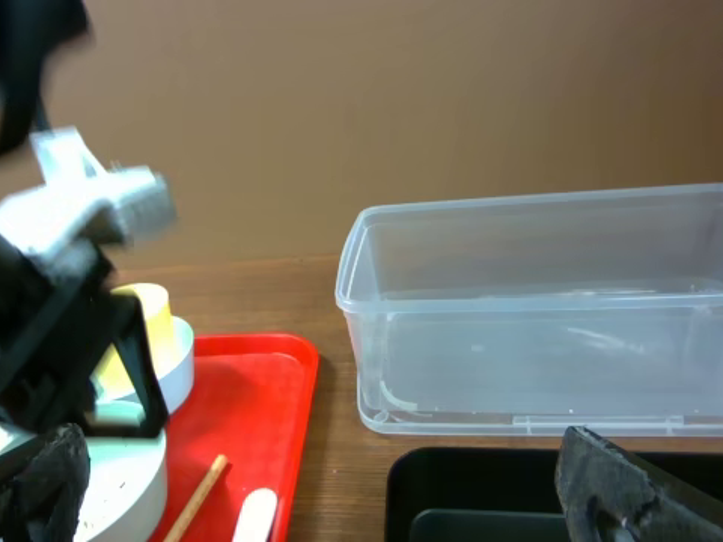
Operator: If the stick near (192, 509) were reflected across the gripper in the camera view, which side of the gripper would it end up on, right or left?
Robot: Right.
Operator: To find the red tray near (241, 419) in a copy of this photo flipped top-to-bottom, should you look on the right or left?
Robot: Left.
